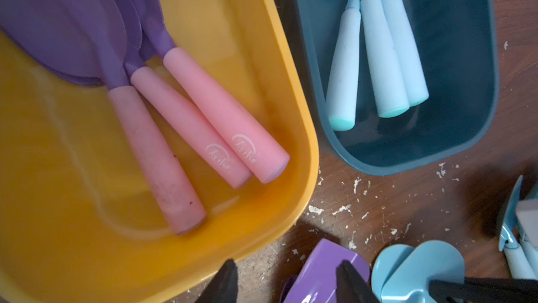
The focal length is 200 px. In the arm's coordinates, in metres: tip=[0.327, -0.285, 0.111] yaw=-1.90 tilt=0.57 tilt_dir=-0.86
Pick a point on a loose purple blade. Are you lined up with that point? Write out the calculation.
Loose purple blade: at (321, 278)
Spot straight below the gripper: (271, 232)
Gap right in the image ≈ 0.060 m
Gap up in the image ≈ -0.066 m
Image right, in the arm's axes = (cos(yaw), sin(yaw)) = (cos(-1.90), sin(-1.90)) = (-0.323, -0.946)
Image up, in the arm's axes = (-sin(yaw), cos(yaw)) = (0.946, -0.323)
Move = gap right × image right + gap up × image up = 0.060 × (-0.323, -0.946) + (-0.066) × (0.946, -0.323) = (-0.082, -0.035) m
New position = tip + move = (0.327, -0.285) + (-0.082, -0.035) = (0.245, -0.320) m
Length of the move = √((-0.082)² + (-0.035)²) = 0.089 m
Lined up (within 0.02 m)? 0.089 ≥ 0.02, so no
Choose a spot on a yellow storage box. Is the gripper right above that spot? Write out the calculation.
Yellow storage box: at (296, 101)
Spot straight below the gripper: (271, 232)
Gap right in the image ≈ 0.015 m
Gap up in the image ≈ 0.073 m
Image right, in the arm's axes = (cos(yaw), sin(yaw)) = (cos(-1.90), sin(-1.90)) = (-0.323, -0.946)
Image up, in the arm's axes = (-sin(yaw), cos(yaw)) = (0.946, -0.323)
Move = gap right × image right + gap up × image up = 0.015 × (-0.323, -0.946) + 0.073 × (0.946, -0.323) = (0.064, -0.038) m
New position = tip + move = (0.327, -0.285) + (0.064, -0.038) = (0.391, -0.323) m
Length of the move = √(0.064² + (-0.038)²) = 0.074 m
Lined up (within 0.02 m)? 0.074 ≥ 0.02, so no
